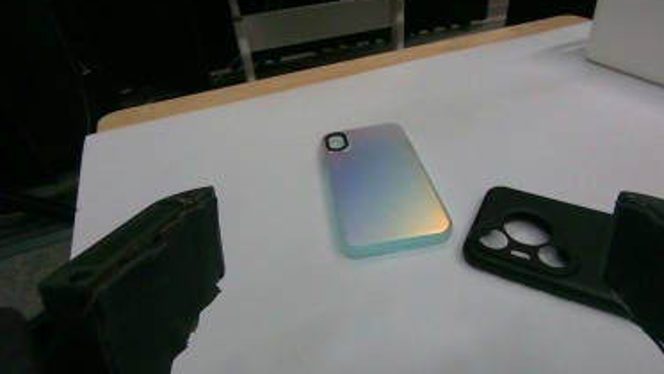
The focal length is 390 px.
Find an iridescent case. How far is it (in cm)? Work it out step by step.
Location: (390, 211)
Endpoints: (330, 198), (428, 180)
Span in pixels = sqrt((428 - 330)^2 + (198 - 180)^2) = 100 px
Actual span ≈ 7.5 cm
Depth = focal length * actual span / span in pixels = 390 * 7.5 / 100 = 29.2 cm
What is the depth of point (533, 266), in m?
0.22
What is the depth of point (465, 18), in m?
2.63
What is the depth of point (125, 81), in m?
1.82
